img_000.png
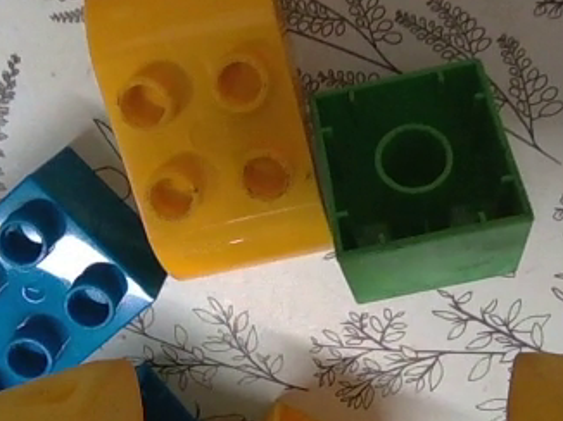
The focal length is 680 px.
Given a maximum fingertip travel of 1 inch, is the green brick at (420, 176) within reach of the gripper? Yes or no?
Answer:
No
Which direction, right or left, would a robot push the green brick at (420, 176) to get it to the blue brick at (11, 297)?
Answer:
left
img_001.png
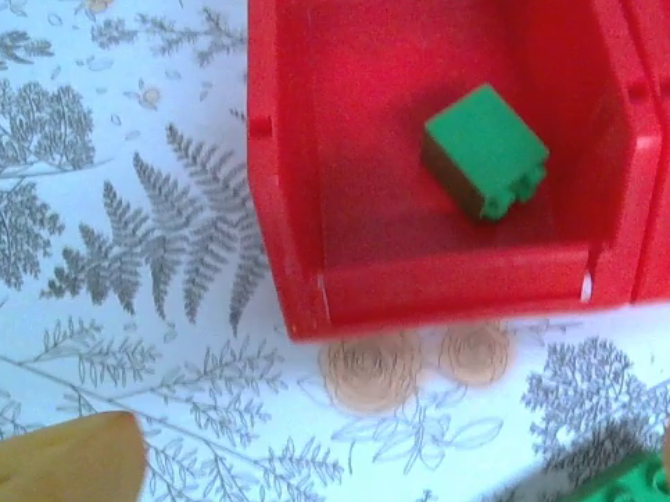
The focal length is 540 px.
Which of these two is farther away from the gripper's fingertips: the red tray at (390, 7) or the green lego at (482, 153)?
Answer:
red tray
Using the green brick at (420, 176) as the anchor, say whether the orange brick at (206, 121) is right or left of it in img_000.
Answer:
left
